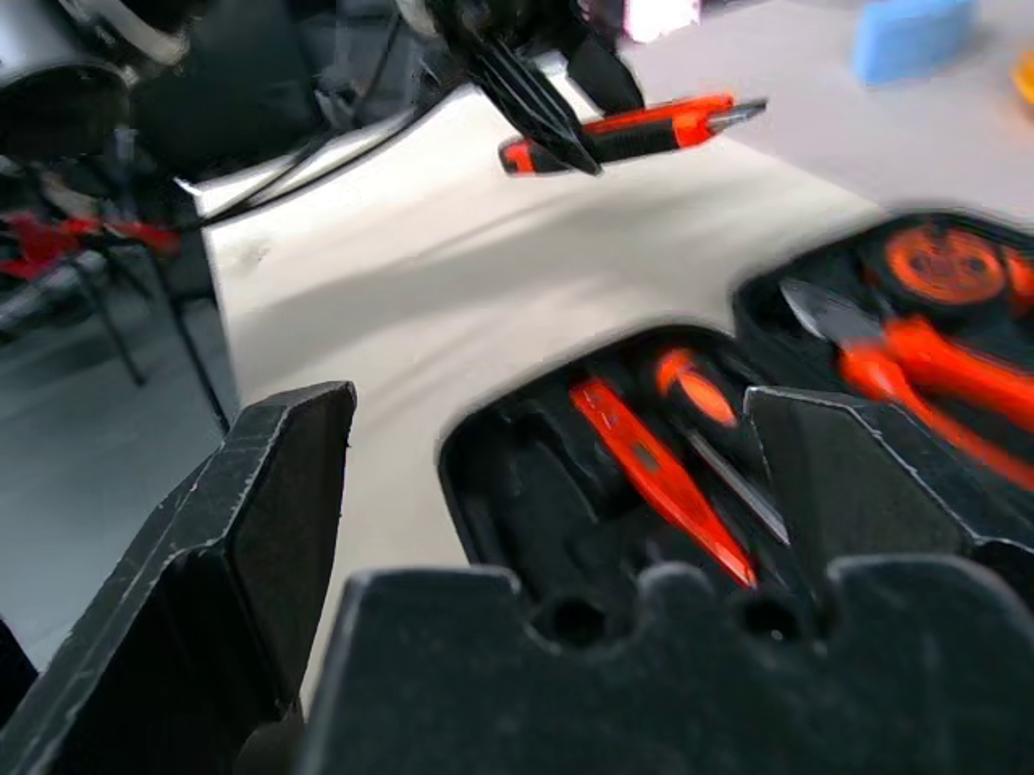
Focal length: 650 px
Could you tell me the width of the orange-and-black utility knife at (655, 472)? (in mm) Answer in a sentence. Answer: The orange-and-black utility knife at (655, 472) has a width of 18 millimeters.
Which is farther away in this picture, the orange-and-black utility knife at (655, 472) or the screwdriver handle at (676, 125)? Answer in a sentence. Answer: Out of the orange-and-black utility knife at (655, 472) and the screwdriver handle at (676, 125), the one further from the camera is the screwdriver handle.
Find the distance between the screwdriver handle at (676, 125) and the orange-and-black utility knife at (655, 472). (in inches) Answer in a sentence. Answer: The Euclidean distance from the screwdriver handle at (676, 125) to the orange-and-black utility knife at (655, 472) measures 5.8 inches.
